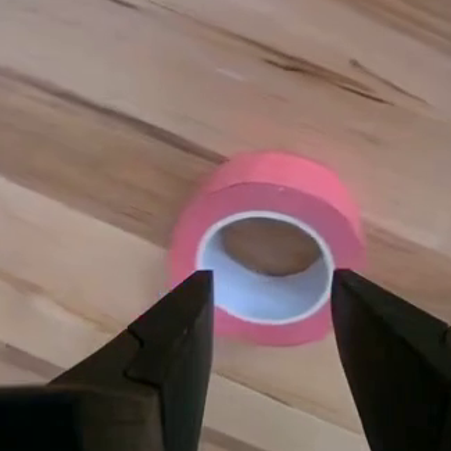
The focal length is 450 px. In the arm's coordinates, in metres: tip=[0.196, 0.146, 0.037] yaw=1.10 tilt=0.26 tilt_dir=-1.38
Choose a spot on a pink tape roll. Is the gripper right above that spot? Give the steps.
Pink tape roll: at (267, 249)
Where the gripper would land: (291, 235)
Gap right in the image ≈ -0.010 m
Gap up in the image ≈ -0.022 m
Image right, in the arm's axes = (cos(yaw), sin(yaw)) = (cos(1.10), sin(1.10)) = (0.454, 0.891)
Image up, in the arm's axes = (-sin(yaw), cos(yaw)) = (-0.891, 0.454)
Move = gap right × image right + gap up × image up = -0.010 × (0.454, 0.891) + (-0.022) × (-0.891, 0.454) = (0.015, -0.019) m
Goal = tip + move = (0.196, 0.146) + (0.015, -0.019) = (0.211, 0.127) m
Length of the move = √(0.015² + (-0.019)²) = 0.024 m
Lined up (within 0.02 m)? 0.024 ≥ 0.02, so no
